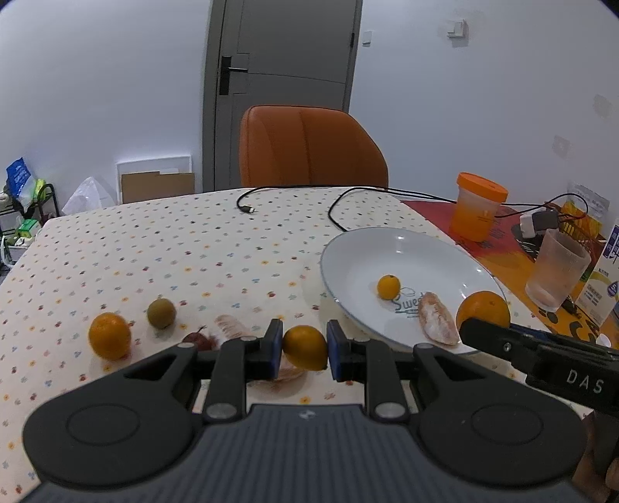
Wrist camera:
What's the camera's distance to pixel x=85, y=97?
104.6 centimetres.
i need the depth for pixel x=143, y=40
101.6 centimetres.
Pixel x=510, y=456 and pixel x=269, y=341: which is further from the camera?
Pixel x=269, y=341.
